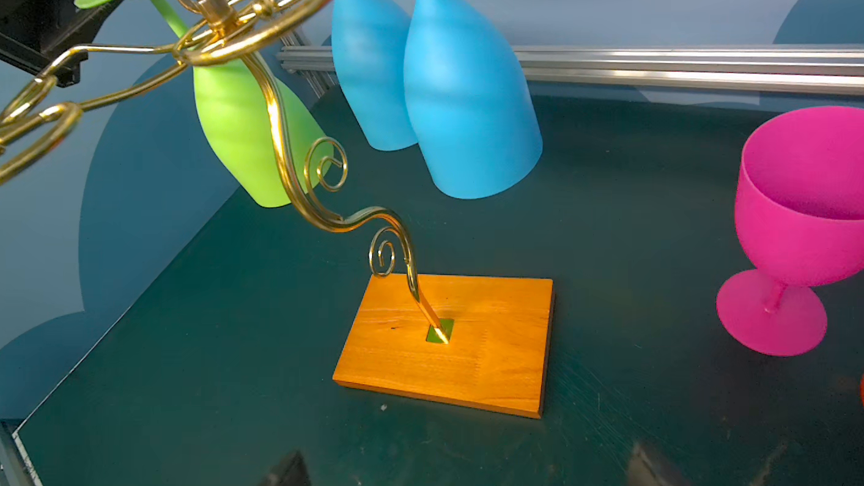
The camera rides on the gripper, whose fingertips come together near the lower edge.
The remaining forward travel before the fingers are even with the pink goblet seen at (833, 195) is 188mm.
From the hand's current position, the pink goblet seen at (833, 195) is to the right.
